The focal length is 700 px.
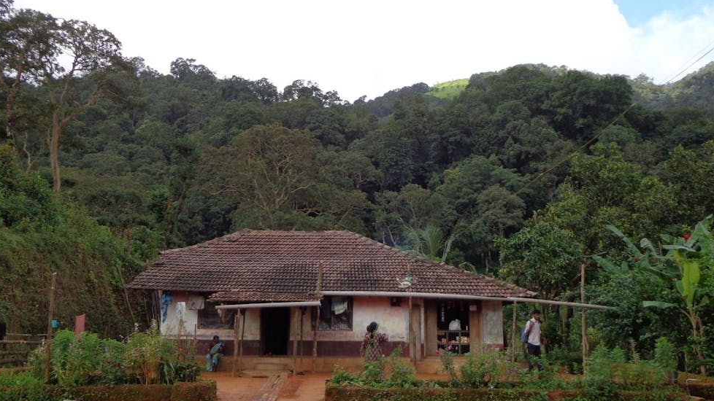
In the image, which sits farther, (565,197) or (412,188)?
(412,188)

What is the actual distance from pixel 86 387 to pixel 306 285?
7125mm

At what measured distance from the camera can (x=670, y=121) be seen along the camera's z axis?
1906 inches

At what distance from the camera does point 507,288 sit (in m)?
18.1

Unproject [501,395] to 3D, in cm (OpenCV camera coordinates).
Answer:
(252, 341, 1236)

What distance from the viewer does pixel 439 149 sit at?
169 ft

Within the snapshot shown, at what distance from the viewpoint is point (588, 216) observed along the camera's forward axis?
874 inches

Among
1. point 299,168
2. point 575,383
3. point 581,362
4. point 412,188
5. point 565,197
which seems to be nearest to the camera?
point 575,383

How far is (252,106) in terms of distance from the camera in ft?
166

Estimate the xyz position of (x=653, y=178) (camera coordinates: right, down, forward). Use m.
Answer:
(9.35, -0.68, 22.40)

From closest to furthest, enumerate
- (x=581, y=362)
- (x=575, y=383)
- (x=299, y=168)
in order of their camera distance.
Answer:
(x=575, y=383) → (x=581, y=362) → (x=299, y=168)

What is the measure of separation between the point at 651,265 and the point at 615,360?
188 inches

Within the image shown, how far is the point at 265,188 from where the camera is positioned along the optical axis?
35910 mm

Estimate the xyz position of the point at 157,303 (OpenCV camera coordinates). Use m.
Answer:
(-6.30, 3.26, 22.19)

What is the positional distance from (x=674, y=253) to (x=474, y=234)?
2491cm

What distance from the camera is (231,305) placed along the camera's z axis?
1644 cm

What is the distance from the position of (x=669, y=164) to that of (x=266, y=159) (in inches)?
793

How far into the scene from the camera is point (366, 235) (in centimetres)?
4021

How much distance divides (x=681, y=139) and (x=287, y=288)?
35.8m

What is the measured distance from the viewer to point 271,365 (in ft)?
58.7

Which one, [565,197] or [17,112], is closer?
[565,197]

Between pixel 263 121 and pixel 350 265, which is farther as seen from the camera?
pixel 263 121

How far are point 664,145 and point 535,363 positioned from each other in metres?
36.1
